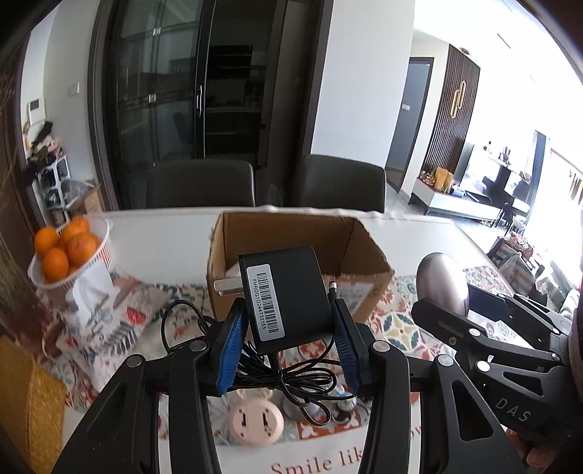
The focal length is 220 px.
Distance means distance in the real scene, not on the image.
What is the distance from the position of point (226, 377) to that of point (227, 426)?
257 mm

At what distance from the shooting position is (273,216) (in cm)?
36.2

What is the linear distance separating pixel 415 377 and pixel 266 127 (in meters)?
1.694

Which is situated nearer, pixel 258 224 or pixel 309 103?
pixel 258 224

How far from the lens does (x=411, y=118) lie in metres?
3.086

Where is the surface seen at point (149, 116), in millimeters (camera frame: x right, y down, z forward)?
(-942, -885, 1104)

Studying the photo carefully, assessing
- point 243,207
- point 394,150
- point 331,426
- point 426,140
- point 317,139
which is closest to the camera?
point 331,426

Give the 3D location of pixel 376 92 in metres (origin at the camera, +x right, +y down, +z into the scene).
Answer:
(0.582, -1.032, 1.146)

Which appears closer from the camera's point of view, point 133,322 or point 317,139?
point 133,322

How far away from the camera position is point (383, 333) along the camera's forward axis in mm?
374

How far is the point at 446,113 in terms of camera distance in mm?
1886

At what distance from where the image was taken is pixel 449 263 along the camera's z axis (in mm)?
125

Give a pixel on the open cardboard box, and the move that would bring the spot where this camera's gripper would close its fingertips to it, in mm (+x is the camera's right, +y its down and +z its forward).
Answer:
(292, 237), offset (5, -53, 262)

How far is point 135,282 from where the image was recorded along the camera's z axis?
338 millimetres

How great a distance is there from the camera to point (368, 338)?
0.086m

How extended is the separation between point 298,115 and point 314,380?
162.7 centimetres

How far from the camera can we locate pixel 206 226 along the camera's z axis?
0.568 m

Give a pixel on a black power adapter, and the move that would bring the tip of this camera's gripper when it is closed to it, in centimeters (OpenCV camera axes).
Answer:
(284, 295), offset (-0.2, -1.1, -2.1)

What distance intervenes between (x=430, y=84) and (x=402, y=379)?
3302 mm
